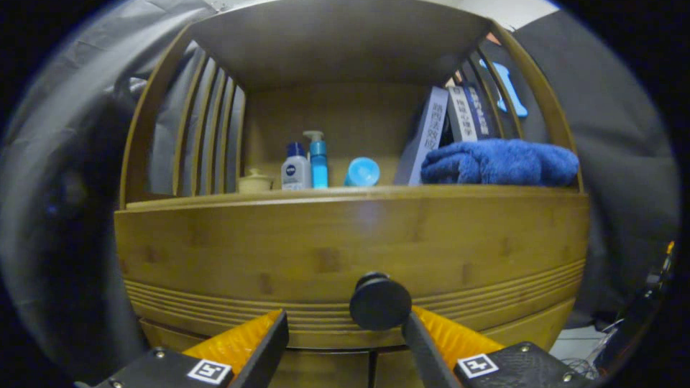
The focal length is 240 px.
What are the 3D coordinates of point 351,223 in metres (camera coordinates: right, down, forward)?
(0.005, 0.023, 0.160)

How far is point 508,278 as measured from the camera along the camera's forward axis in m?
0.154

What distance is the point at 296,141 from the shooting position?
542mm

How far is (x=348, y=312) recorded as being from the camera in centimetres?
15.2

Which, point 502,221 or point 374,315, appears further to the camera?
point 502,221

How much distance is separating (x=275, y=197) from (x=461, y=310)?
0.587ft

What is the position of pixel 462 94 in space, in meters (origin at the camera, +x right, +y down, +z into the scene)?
(0.224, -0.229, 0.378)

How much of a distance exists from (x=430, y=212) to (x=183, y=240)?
7.72 inches

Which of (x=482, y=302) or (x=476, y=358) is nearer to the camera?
(x=476, y=358)

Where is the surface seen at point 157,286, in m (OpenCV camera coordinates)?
(-0.179, 0.092, 0.152)

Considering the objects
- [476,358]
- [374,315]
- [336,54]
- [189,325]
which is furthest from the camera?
[336,54]

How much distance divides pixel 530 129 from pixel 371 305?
91.9 centimetres

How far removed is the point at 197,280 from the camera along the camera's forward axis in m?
0.154

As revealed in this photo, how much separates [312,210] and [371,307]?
8.4cm

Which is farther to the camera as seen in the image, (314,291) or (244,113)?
(244,113)

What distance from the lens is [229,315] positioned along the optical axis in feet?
0.487

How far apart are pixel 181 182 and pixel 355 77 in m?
0.481

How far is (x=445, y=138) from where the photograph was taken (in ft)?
1.386

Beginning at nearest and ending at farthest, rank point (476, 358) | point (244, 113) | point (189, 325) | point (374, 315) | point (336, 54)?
point (476, 358) → point (374, 315) → point (189, 325) → point (336, 54) → point (244, 113)

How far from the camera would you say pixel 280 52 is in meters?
0.400

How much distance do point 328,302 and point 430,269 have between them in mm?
80

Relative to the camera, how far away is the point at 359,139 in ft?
1.779

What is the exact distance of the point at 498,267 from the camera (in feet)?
0.510
